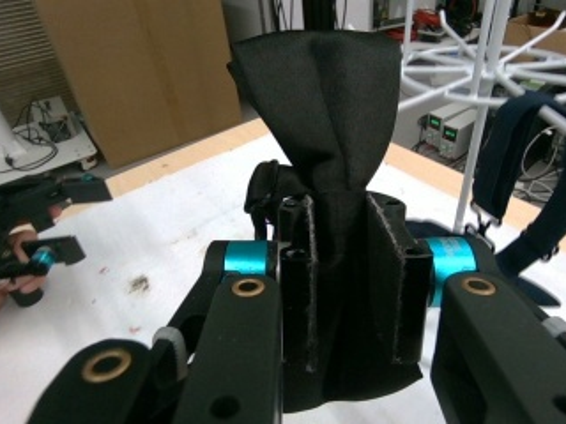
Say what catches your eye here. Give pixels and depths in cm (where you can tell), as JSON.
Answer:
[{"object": "free hook", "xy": [462, 39]}, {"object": "black cloth", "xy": [322, 115], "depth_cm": 10.8}]

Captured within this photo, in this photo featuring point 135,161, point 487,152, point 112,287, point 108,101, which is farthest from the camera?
point 135,161

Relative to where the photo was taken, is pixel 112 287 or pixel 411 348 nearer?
pixel 411 348

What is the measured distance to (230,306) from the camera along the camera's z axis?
6.4 centimetres

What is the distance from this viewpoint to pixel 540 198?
1.36 meters

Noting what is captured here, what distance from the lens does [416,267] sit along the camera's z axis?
77mm

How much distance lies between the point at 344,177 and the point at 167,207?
1.358 feet

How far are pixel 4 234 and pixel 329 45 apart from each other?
13.15 inches

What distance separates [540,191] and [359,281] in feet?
5.24

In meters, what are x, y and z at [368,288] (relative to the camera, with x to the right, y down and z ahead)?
(0.024, 0.021, 0.105)

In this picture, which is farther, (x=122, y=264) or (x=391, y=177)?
(x=391, y=177)

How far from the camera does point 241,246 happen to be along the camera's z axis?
0.290ft

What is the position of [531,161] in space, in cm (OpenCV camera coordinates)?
(99.5, -20.2, 149.0)

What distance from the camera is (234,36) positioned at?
2344 mm

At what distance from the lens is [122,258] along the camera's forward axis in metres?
0.43

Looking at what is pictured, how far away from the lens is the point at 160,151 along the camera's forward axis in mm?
2033

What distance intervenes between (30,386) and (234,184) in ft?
0.99

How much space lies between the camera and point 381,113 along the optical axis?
11.0 cm
